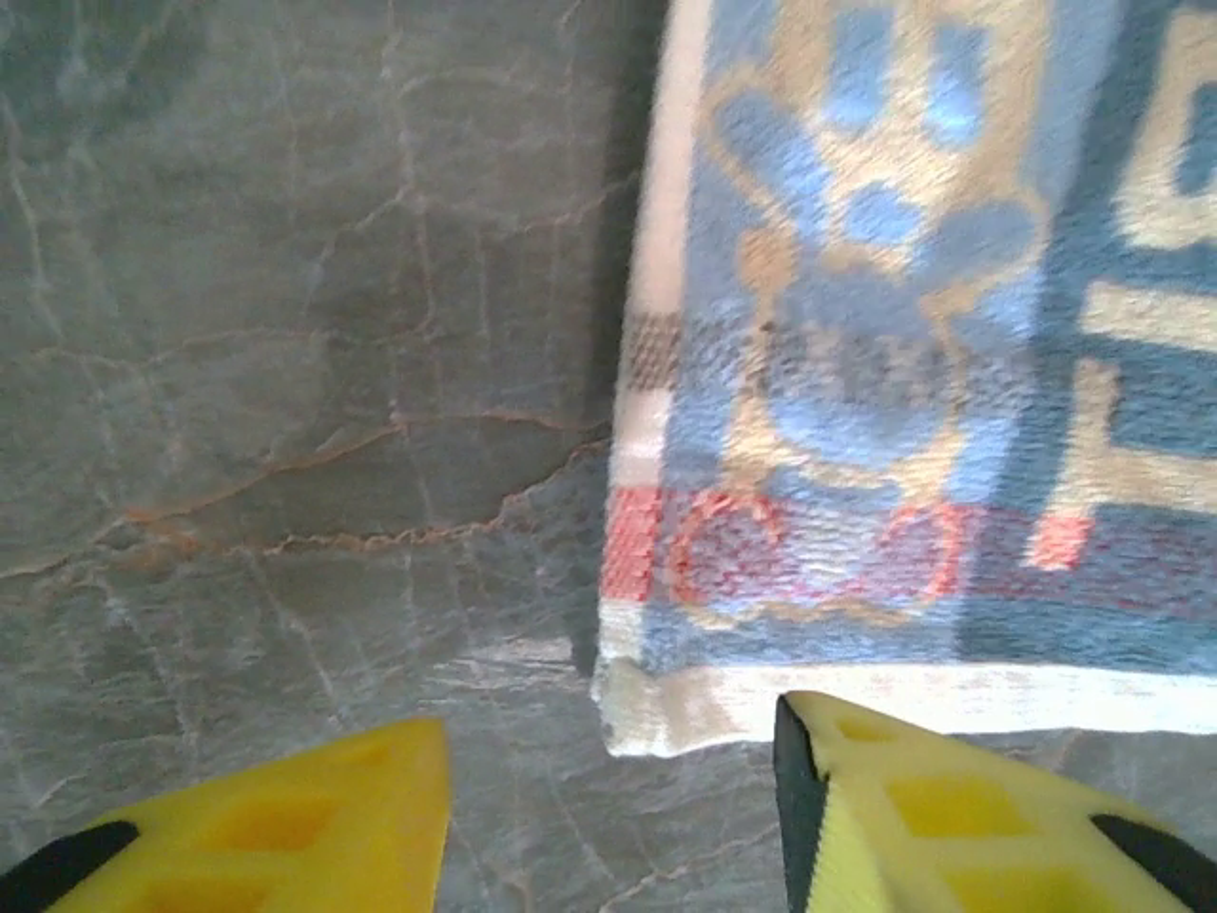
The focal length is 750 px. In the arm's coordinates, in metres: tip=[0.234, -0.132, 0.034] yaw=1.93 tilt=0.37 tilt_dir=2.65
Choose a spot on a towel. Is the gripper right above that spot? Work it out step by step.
Towel: at (913, 381)
Where the gripper would land: (564, 645)
Error right in the image ≈ 0.054 m
Error up in the image ≈ 0.039 m
Image right, in the arm's axes = (cos(yaw), sin(yaw)) = (cos(1.93), sin(1.93)) = (-0.352, 0.936)
Image up, in the arm's axes = (-sin(yaw), cos(yaw)) = (-0.936, -0.352)
Move = error right × image right + error up × image up = 0.054 × (-0.352, 0.936) + 0.039 × (-0.936, -0.352) = (-0.056, 0.037) m
Target = tip + move = (0.234, -0.132) + (-0.056, 0.037) = (0.178, -0.095) m
Length of the move = √((-0.056)² + 0.037²) = 0.067 m
Lined up (within 0.02 m)? 0.067 ≥ 0.02, so no
